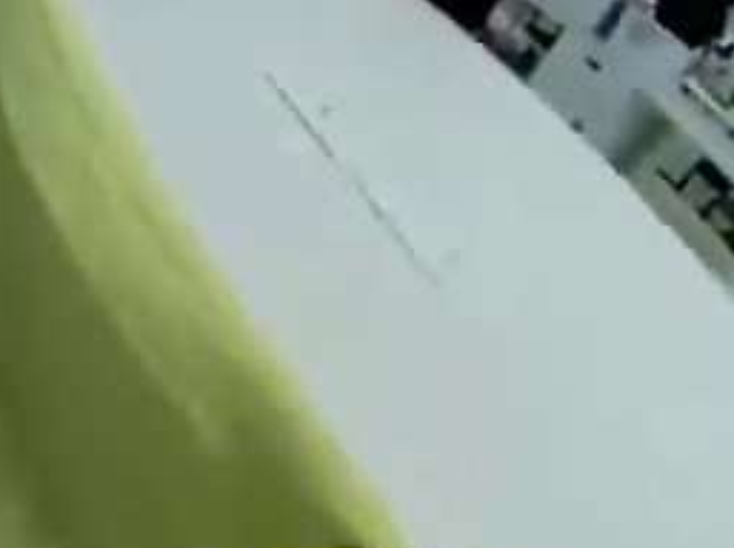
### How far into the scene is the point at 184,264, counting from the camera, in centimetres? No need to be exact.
15 centimetres

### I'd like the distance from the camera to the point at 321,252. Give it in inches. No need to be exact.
16 inches

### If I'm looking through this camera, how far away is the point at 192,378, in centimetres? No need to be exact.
14 centimetres

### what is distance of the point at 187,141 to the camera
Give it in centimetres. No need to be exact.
43 centimetres

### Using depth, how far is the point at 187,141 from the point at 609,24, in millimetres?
2254 millimetres

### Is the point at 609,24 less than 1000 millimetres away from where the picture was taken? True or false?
false

